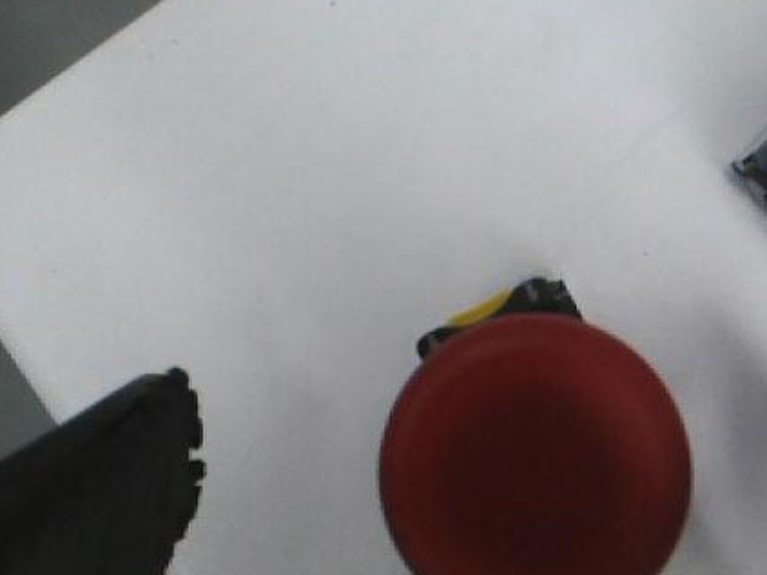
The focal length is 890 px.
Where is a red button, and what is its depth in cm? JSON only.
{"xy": [535, 454], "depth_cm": 10.7}
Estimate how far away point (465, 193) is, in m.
0.185
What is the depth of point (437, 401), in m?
0.109
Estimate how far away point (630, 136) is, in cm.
18.5
